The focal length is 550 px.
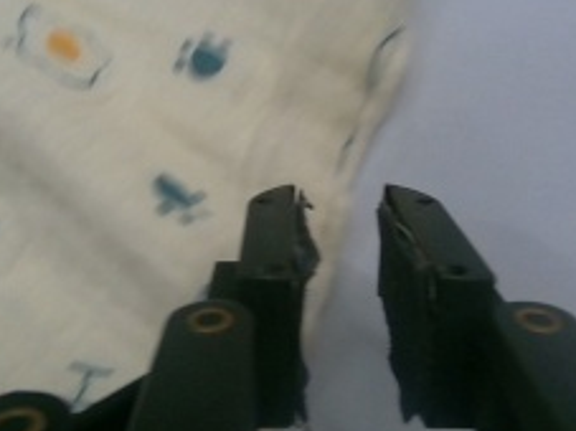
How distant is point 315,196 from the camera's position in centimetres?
12.8

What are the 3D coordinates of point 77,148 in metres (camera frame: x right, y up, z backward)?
(-0.059, 0.019, -0.154)

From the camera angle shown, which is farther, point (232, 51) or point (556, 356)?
point (232, 51)

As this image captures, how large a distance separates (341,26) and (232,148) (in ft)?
0.157

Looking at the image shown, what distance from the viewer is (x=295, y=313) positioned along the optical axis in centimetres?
7.6

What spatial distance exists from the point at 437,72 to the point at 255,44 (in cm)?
5.4

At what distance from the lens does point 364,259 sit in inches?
4.76

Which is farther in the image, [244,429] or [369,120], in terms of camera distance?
[369,120]

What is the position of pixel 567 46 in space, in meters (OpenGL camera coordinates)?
(0.078, 0.047, -0.151)

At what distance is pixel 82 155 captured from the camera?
0.501ft

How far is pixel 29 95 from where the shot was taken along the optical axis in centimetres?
16.2

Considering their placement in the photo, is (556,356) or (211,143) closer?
(556,356)

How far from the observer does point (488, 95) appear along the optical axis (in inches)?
5.79

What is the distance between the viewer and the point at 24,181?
153 mm

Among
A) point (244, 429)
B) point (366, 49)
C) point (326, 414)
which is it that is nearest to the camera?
point (244, 429)

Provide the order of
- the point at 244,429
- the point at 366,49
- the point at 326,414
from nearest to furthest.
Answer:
the point at 244,429 → the point at 326,414 → the point at 366,49

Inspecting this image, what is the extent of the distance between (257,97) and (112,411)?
10.7 centimetres

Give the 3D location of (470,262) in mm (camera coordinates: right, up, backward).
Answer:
(25, -6, -77)

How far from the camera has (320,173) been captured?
0.434 ft

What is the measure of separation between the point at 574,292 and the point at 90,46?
0.489 feet

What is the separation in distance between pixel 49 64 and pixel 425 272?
0.452ft

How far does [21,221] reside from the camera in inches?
5.78

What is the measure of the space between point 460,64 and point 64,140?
113 millimetres
